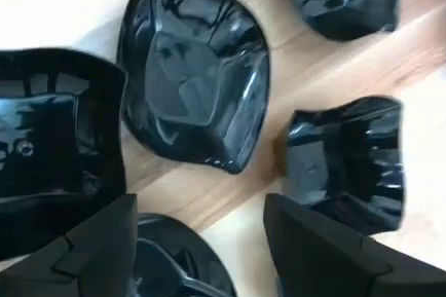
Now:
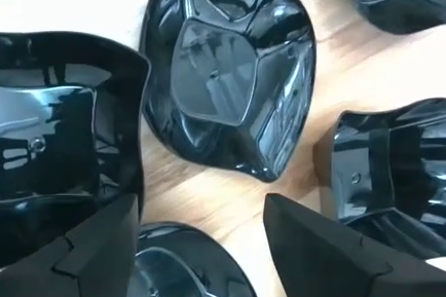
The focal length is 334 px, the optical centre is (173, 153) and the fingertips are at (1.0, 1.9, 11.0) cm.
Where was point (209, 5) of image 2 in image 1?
[175, 21]
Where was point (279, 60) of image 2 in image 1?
[237, 67]
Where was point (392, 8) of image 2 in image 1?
[333, 19]
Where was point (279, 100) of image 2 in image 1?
[239, 102]
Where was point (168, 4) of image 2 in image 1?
[139, 21]
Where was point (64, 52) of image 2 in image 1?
[46, 65]
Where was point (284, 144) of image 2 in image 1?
[245, 140]
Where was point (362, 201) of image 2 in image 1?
[320, 189]
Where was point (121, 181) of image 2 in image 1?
[104, 180]
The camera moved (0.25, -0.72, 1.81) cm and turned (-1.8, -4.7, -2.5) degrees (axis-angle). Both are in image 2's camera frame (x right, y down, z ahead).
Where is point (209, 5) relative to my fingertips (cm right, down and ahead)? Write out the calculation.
Same point in image 1: (175, 21)
Lens distortion: small
Corrected for the turn = (175, 21) rotated by (1.8, 4.7, 2.5) degrees = (209, 9)
Disparity in y = 9 - 5 = 4 px, too small to triangulate
Depth: about 15.6 cm
Right of the camera = (x - centre x) * depth / focal length = (209 - 173) * 15.6 / 334 = 1.7 cm
Down from the camera = (y - centre y) * depth / focal length = (5 - 153) * 15.6 / 334 = -6.9 cm
Offset = (right, down, depth) - fingertips = (1.7, -6.9, 15.6) - (1.0, 1.9, 11.0) = (0.7, -8.8, 4.6) cm
Between the fingers? no
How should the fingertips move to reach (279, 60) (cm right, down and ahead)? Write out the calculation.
Same point in image 1: (237, 67)
Lens distortion: small
Corrected for the turn = (237, 67) rotated by (1.8, 4.7, 2.5) degrees = (271, 57)
Disparity in x = 271 - 279 = -8 px, too small to triangulate
Depth: about 16.0 cm
Right of the camera = (x - centre x) * depth / focal length = (279 - 173) * 16.0 / 334 = 5.1 cm
Down from the camera = (y - centre y) * depth / focal length = (60 - 153) * 16.0 / 334 = -4.5 cm
Offset = (right, down, depth) - fingertips = (5.1, -4.5, 16.0) - (1.0, 1.9, 11.0) = (4.1, -6.4, 5.0) cm
Between the fingers? no
